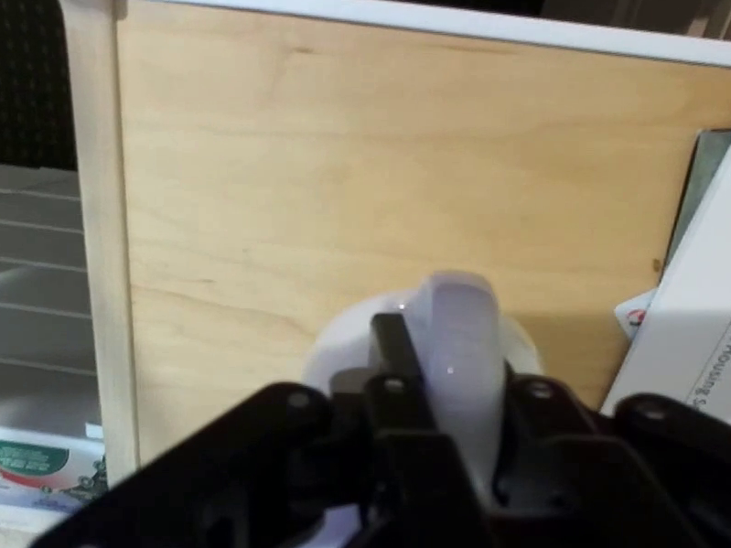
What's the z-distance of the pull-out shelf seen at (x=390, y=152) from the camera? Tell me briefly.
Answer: 28.2 cm, roughly.
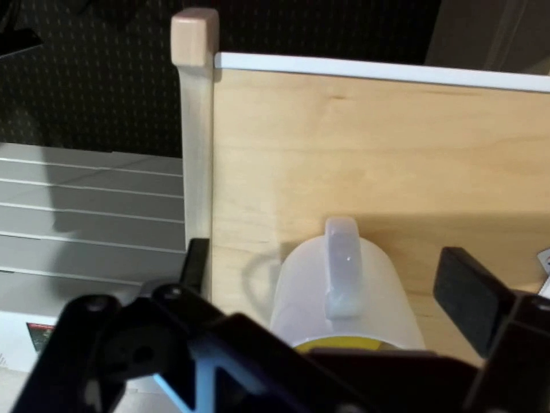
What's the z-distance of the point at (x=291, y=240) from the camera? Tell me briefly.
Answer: 31.0 cm, roughly.
